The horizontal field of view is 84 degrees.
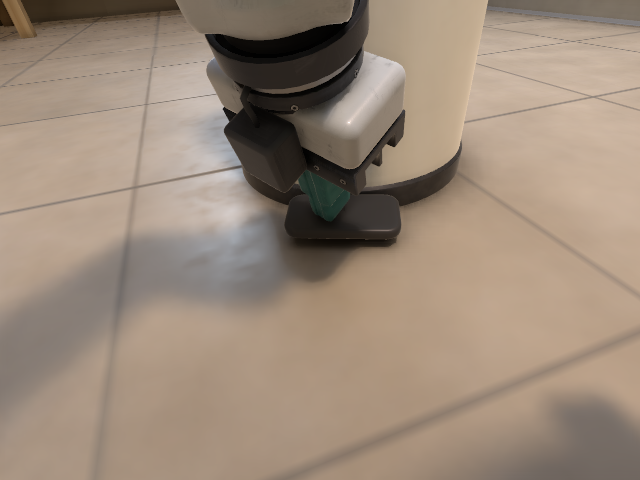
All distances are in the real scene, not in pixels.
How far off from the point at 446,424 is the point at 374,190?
0.631 feet

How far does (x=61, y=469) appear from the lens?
0.17m

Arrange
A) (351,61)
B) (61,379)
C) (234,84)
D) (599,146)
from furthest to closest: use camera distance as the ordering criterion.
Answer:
(599,146) > (61,379) > (234,84) > (351,61)

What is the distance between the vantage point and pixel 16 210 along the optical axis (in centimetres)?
36.6

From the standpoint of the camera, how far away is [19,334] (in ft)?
0.77

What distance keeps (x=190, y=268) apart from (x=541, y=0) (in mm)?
1535

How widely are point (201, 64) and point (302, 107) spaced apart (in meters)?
0.88

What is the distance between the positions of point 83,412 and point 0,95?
34.65 inches

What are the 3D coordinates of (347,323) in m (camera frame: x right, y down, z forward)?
(0.018, 0.054, 0.228)

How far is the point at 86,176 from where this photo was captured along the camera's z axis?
42.0cm

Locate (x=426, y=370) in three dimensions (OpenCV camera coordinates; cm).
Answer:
(6.0, 7.3, 20.0)

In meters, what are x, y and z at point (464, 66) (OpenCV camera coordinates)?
(0.118, -0.141, 0.289)

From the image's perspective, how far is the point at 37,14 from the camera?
81.31 inches

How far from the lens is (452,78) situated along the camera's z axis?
28.4 centimetres

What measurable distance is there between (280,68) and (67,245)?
282mm

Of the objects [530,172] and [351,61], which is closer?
[351,61]

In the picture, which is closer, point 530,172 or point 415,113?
point 415,113

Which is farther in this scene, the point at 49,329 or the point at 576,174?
the point at 576,174

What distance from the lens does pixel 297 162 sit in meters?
0.19

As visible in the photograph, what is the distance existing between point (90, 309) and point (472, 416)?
25.2 cm

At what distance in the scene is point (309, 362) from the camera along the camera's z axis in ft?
0.68

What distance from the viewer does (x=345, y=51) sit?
0.455 feet

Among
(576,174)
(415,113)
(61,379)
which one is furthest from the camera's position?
(576,174)
